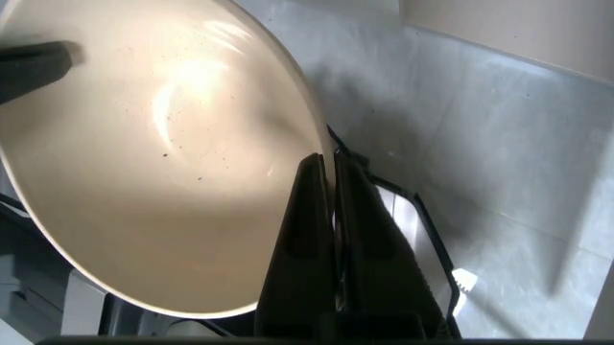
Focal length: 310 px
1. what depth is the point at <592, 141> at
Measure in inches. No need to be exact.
23 inches.
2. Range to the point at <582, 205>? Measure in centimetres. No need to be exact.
60 centimetres.
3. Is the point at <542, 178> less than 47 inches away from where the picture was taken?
Yes.
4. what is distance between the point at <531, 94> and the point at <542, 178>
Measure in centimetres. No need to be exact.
17 centimetres.
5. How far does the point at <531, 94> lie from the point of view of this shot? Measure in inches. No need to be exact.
23 inches.
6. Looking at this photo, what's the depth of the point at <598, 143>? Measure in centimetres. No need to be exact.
58 centimetres.
